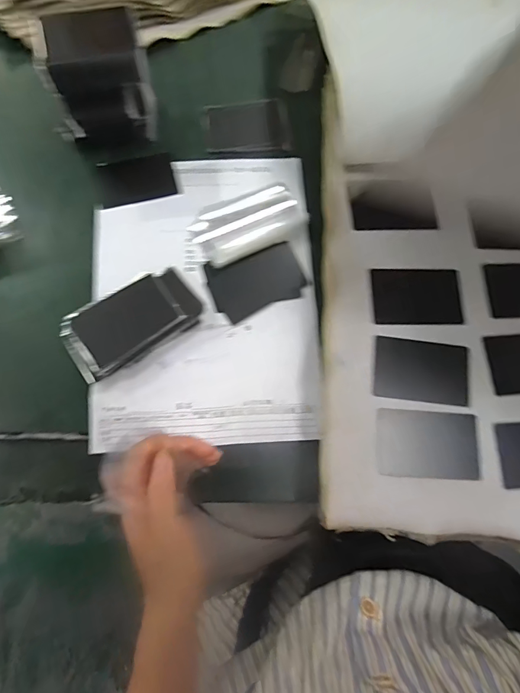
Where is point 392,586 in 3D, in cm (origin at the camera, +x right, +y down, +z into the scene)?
(11.0, 20.1, 34.0)

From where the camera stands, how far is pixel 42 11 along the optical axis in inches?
17.02

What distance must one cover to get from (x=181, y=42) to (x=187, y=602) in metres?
0.565

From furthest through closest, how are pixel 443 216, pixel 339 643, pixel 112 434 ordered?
pixel 443 216 → pixel 112 434 → pixel 339 643

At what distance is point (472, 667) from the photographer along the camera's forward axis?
25.4cm

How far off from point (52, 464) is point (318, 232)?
1.093 ft

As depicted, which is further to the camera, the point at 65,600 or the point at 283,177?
the point at 65,600

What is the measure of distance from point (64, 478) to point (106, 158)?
31.9 cm

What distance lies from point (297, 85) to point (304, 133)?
0.203 feet

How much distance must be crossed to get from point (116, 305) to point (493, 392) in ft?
1.095

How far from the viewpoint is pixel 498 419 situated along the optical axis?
0.346m

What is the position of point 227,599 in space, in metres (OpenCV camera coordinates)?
(-0.038, 0.289, 0.460)

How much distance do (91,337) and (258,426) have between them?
0.544 ft

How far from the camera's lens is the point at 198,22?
0.477 m

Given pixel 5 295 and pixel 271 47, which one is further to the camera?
pixel 271 47

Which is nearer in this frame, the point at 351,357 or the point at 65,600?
the point at 351,357

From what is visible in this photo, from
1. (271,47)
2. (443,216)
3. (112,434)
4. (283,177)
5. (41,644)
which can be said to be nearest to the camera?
(112,434)

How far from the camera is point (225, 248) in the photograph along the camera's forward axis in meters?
0.409

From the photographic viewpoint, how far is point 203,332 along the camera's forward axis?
383 millimetres

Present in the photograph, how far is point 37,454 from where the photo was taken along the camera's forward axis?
35.8cm

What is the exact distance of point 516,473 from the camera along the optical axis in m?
0.337

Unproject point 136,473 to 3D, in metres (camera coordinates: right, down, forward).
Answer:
(-0.092, 0.095, 0.299)

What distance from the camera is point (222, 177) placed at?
0.431 m
